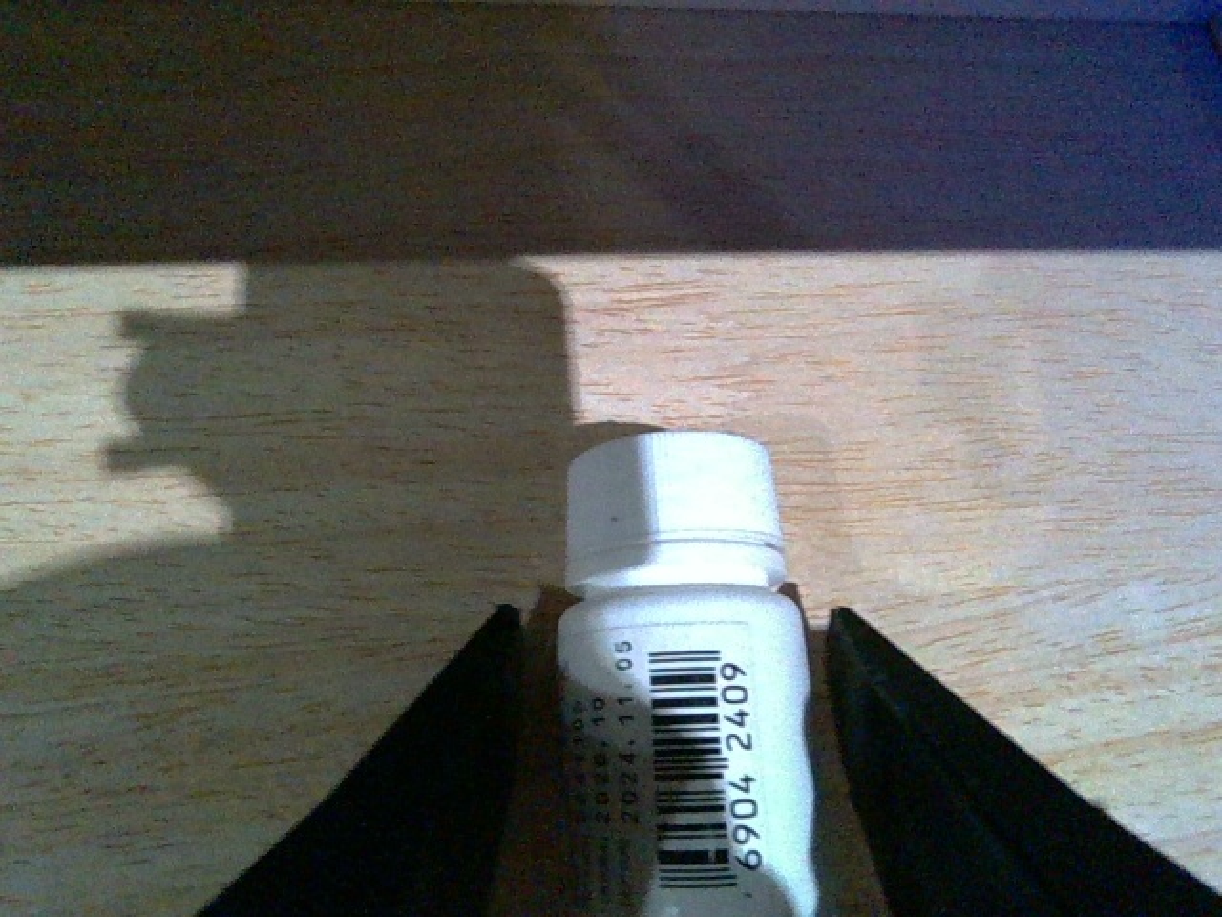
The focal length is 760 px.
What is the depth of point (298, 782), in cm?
9.5
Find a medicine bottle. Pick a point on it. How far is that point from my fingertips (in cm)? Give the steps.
Where the fingertips would meet: pixel (671, 638), depth ≈ 10.0 cm
Medicine bottle: pixel (684, 677), depth ≈ 8.4 cm
Forward = object depth - fingertip depth = 8.4 - 10.0 = -1.6 cm
Right of the fingertips ≈ 0.0 cm
Down from the fingertips ≈ 0.1 cm
Straight-line distance = sqrt(forward^2 + right^2 + down^2) = sqrt((-1.6)^2 + 0.0^2 + 0.1^2) = 1.6 cm
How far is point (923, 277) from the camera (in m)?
0.133
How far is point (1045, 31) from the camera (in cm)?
15.9
